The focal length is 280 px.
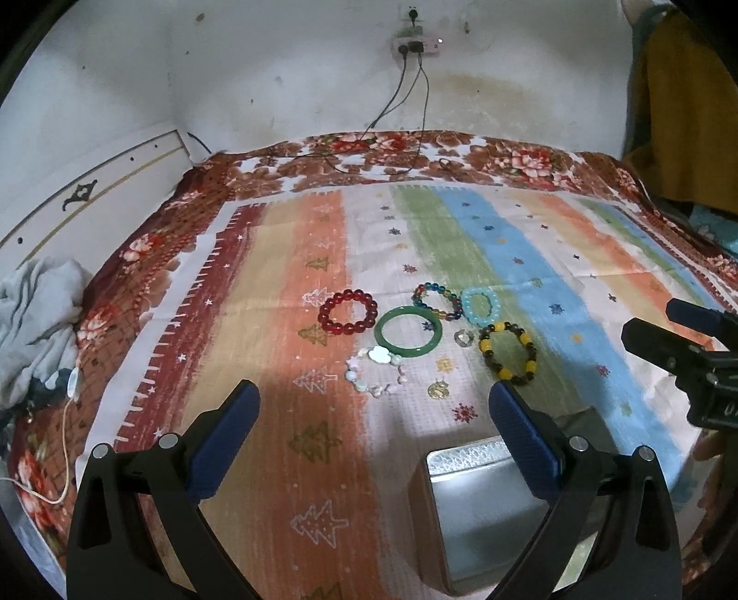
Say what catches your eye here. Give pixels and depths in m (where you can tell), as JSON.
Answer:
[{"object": "flowered sheet", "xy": [507, 156], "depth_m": 0.847}, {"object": "bed", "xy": [138, 323], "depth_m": 0.317}, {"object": "socket strip", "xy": [431, 47]}, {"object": "plaster wall", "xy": [276, 69], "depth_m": 0.751}, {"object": "mustard garment", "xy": [678, 101]}, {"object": "white headboard", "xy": [92, 198]}]

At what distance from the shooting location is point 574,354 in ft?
0.911

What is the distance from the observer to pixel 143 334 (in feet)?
0.991

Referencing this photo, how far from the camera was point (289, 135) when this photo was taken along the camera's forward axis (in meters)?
0.944

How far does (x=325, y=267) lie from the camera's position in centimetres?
41.7

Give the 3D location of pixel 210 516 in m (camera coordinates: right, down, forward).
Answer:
(-0.132, 0.171, 0.152)

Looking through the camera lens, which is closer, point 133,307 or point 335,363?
point 335,363

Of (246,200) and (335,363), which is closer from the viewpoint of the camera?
(335,363)

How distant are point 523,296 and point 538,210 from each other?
378 millimetres

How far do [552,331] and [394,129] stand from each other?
97.4 centimetres

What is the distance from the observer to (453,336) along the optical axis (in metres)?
0.311

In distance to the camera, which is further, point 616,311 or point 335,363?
point 616,311

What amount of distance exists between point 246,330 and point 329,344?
0.108m

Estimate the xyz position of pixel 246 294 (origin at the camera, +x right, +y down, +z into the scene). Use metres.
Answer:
(-0.182, -0.015, 0.376)

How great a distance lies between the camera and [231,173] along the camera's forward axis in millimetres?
779

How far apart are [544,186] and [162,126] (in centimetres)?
141.8

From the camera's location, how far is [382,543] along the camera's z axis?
0.150 meters

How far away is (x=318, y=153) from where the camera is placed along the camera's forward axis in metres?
0.866
